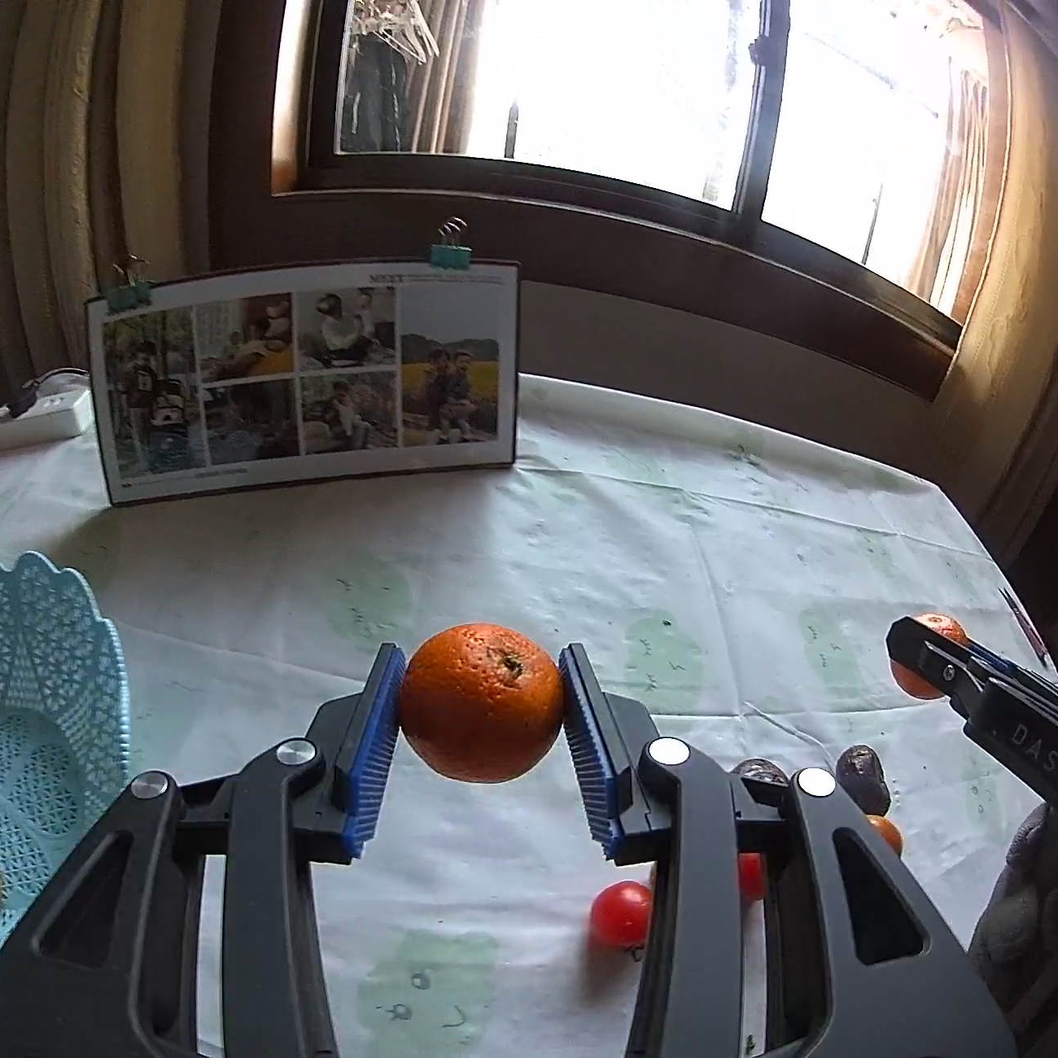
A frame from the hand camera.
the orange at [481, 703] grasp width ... 4cm.
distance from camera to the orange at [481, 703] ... 10cm.
